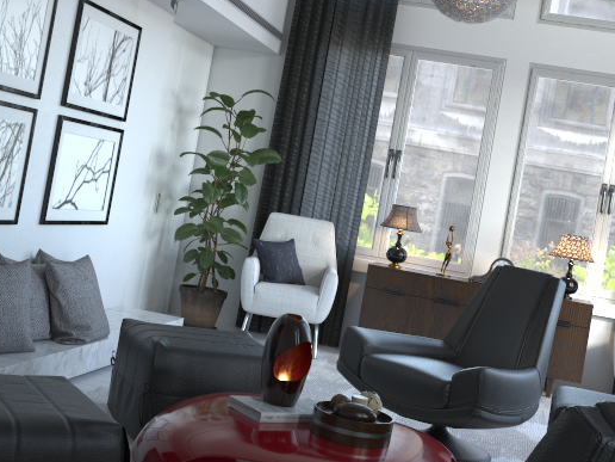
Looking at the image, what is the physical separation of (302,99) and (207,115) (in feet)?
2.38

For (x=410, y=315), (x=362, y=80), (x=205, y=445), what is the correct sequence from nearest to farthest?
(x=205, y=445)
(x=410, y=315)
(x=362, y=80)

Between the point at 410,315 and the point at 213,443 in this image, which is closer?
the point at 213,443

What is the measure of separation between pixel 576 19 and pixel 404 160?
1.47 metres

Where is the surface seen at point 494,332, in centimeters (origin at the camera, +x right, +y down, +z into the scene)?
(84, 45, 477)

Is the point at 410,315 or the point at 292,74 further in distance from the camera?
the point at 292,74

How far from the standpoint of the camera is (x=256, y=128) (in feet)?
21.8

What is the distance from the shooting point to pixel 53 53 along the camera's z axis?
480 cm

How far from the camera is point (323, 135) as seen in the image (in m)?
7.12

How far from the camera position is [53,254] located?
521 cm

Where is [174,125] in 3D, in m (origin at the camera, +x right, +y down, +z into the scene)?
(-0.87, -0.69, 6.89)

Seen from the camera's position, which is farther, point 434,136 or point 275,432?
point 434,136

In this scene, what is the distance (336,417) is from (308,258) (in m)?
3.87

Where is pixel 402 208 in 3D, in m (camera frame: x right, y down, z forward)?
(0.60, -0.15, 6.69)

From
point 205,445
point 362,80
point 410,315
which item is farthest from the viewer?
point 362,80

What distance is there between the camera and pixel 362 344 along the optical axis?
15.1 ft

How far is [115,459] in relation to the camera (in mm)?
2592

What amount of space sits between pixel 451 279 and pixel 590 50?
1802 mm

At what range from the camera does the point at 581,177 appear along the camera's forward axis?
6908 millimetres

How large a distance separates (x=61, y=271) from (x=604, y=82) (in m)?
3.87

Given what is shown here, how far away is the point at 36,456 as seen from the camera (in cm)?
249

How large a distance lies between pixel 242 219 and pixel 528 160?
6.53ft

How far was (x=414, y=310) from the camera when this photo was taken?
662cm
